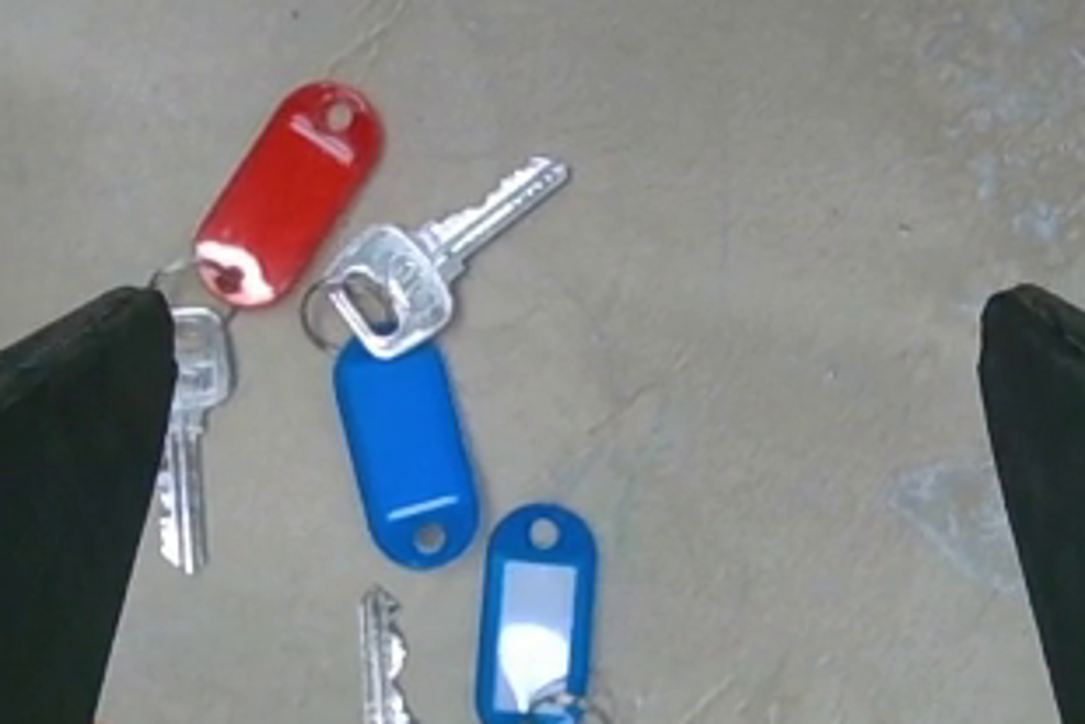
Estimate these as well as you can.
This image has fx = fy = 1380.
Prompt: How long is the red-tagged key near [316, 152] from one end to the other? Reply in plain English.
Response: Somewhere around 4.8 centimetres.

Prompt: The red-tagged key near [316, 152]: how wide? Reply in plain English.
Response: Close to 2.2 centimetres.

